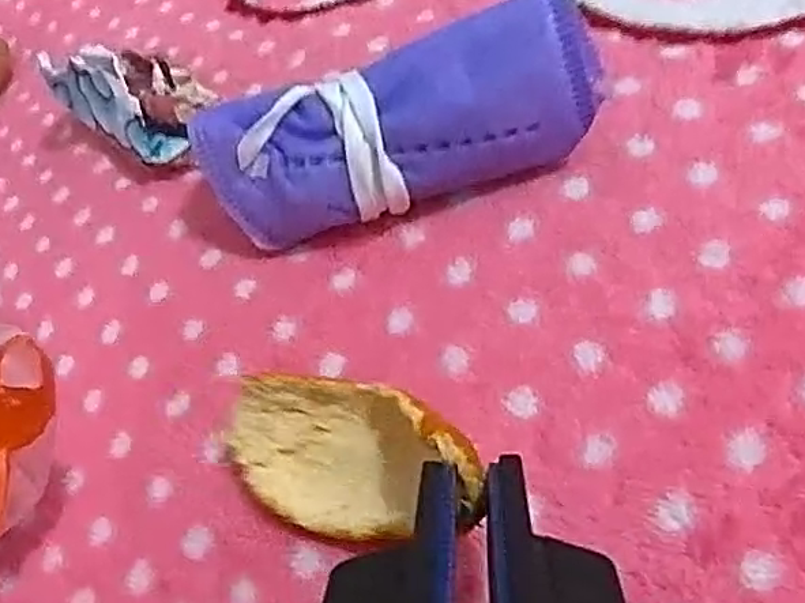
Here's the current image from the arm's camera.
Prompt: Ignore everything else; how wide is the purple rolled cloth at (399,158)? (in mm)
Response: 34

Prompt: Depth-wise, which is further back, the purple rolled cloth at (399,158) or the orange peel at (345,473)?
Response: purple rolled cloth

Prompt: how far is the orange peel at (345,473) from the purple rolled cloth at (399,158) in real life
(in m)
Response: 0.071

